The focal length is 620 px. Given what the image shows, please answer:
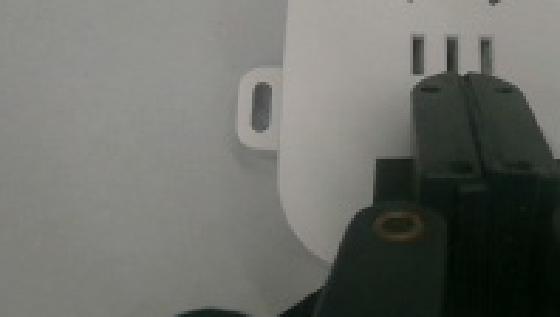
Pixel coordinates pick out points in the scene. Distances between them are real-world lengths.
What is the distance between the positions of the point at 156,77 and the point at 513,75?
0.262 ft

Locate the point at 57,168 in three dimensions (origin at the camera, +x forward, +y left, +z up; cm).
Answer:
(14.4, 4.7, -0.1)

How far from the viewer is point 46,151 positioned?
0.474 feet

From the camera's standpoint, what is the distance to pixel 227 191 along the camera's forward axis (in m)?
0.140

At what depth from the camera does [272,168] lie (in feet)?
0.460

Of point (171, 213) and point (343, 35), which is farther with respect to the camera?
point (171, 213)

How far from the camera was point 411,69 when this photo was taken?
0.358 ft

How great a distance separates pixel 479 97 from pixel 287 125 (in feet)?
0.124

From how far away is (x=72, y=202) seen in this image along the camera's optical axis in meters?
0.142

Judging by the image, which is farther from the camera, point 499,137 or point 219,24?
point 219,24

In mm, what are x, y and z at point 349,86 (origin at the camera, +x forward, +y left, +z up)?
(110, -13, 13)

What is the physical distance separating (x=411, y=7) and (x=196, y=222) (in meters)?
0.065

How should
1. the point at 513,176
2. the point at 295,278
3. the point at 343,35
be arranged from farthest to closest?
the point at 295,278
the point at 343,35
the point at 513,176

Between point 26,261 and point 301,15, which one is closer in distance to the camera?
point 301,15

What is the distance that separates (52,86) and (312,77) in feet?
0.218

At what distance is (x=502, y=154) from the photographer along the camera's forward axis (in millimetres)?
69

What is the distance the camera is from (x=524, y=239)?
2.68 inches

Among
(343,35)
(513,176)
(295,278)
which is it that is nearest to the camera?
(513,176)

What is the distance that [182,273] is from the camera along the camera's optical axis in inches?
5.43

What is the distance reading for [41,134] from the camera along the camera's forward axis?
0.476 feet

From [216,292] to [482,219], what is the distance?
0.262 feet

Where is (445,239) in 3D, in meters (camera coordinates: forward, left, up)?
(0.065, -0.018, -0.009)

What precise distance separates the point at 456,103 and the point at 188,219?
0.074 meters
